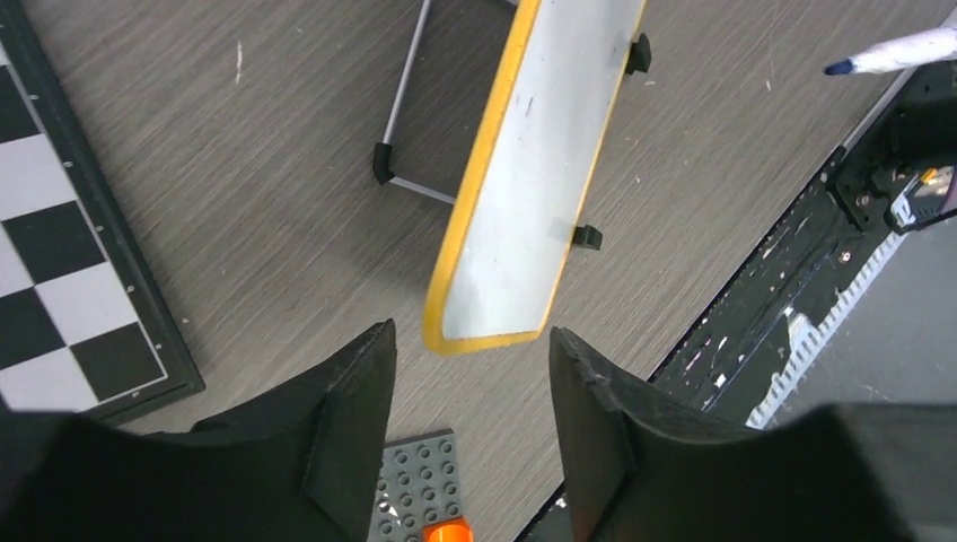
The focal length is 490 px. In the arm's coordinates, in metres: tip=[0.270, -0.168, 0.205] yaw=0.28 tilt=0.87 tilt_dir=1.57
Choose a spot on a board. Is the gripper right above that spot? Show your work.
Board: at (529, 168)
Where the gripper would land: (455, 325)
Offset right in the image ≈ 0.039 m
Offset up in the image ≈ 0.059 m
Image right, in the arm's axes = (cos(yaw), sin(yaw)) = (cos(0.28), sin(0.28)) = (0.961, 0.276)
Image up, in the arm's axes = (-sin(yaw), cos(yaw)) = (-0.276, 0.961)
Move = offset right × image right + offset up × image up = 0.039 × (0.961, 0.276) + 0.059 × (-0.276, 0.961) = (0.021, 0.067) m
Target = tip + move = (0.270, -0.168) + (0.021, 0.067) = (0.291, -0.101) m
Length of the move = √(0.021² + 0.067²) = 0.070 m
Lined up (within 0.02 m)? 0.070 ≥ 0.02, so no
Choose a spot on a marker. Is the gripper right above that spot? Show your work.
Marker: at (925, 47)
Where the gripper would land: (455, 325)
Offset right in the image ≈ 0.111 m
Offset up in the image ≈ 0.079 m
Image right, in the arm's axes = (cos(yaw), sin(yaw)) = (cos(0.28), sin(0.28)) = (0.961, 0.276)
Image up, in the arm's axes = (-sin(yaw), cos(yaw)) = (-0.276, 0.961)
Move = offset right × image right + offset up × image up = 0.111 × (0.961, 0.276) + 0.079 × (-0.276, 0.961) = (0.085, 0.107) m
Target = tip + move = (0.270, -0.168) + (0.085, 0.107) = (0.355, -0.061) m
Length of the move = √(0.085² + 0.107²) = 0.137 m
Lined up (within 0.02 m)? 0.137 ≥ 0.02, so no
